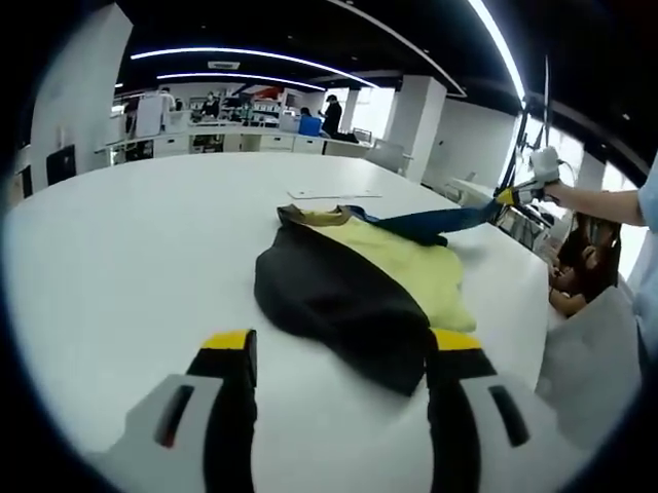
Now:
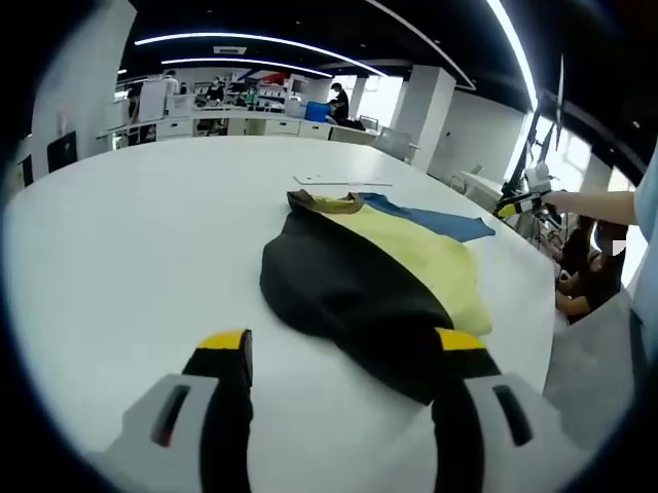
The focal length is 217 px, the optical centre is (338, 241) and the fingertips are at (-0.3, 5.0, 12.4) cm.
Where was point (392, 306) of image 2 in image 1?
[375, 309]
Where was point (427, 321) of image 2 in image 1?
[408, 322]
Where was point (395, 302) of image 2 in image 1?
[378, 305]
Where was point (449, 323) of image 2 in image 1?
[427, 322]
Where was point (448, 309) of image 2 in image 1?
[426, 310]
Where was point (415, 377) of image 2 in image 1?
[400, 374]
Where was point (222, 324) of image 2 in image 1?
[219, 326]
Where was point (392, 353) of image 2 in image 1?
[376, 352]
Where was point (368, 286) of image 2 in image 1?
[353, 291]
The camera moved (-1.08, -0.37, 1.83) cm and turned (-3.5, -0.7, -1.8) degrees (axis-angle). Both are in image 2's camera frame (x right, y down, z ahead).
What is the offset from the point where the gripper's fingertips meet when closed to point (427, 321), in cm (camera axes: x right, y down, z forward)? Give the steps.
Same point in image 1: (408, 322)
Lens distortion: too large to triangulate
Depth by eye ≈ 14.0 cm
Right of the camera ≈ 6.4 cm
Down from the camera ≈ 5.9 cm
From the fingertips = (right, down, depth) − fingertips = (6.4, 5.9, 14.0) − (-0.3, 5.0, 12.4) = (6.7, 0.9, 1.6) cm
Between the fingers? no
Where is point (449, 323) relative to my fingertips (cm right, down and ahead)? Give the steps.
Same point in image 1: (427, 322)
Lens distortion: too large to triangulate
Depth by eye ≈ 13.1 cm
Right of the camera ≈ 7.9 cm
Down from the camera ≈ 5.8 cm
From the fingertips = (right, down, depth) − fingertips = (7.9, 5.8, 13.1) − (-0.3, 5.0, 12.4) = (8.2, 0.8, 0.7) cm
Between the fingers? no
